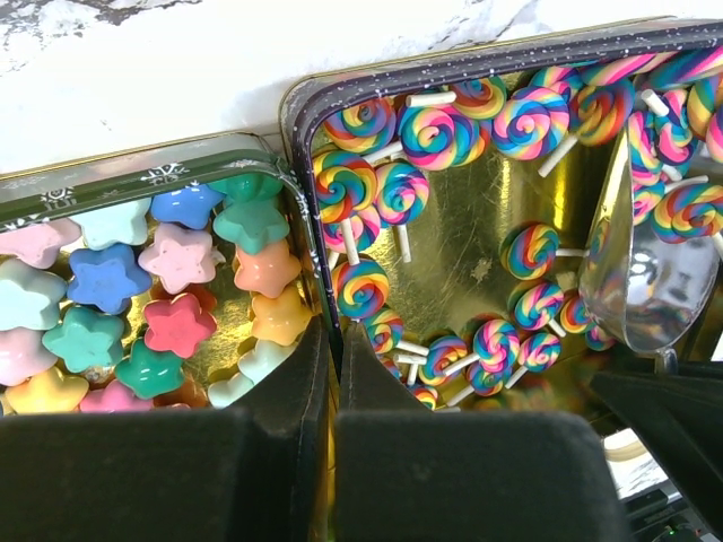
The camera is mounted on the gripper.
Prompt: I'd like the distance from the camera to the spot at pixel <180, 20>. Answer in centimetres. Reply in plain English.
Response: Looking through the camera, the spot at pixel <180, 20> is about 13.1 centimetres away.

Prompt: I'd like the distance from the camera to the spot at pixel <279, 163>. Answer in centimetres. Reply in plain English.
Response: Looking through the camera, the spot at pixel <279, 163> is about 12.1 centimetres away.

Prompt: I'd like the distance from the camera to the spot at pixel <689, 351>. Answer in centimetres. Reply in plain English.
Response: Looking through the camera, the spot at pixel <689, 351> is about 21.1 centimetres away.

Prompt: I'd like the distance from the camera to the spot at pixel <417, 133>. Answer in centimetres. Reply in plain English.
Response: Looking through the camera, the spot at pixel <417, 133> is about 14.6 centimetres away.

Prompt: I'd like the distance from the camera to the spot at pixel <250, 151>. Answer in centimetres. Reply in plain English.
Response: Looking through the camera, the spot at pixel <250, 151> is about 12.2 centimetres away.

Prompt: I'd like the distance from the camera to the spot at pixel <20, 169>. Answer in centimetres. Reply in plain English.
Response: Looking through the camera, the spot at pixel <20, 169> is about 13.4 centimetres away.

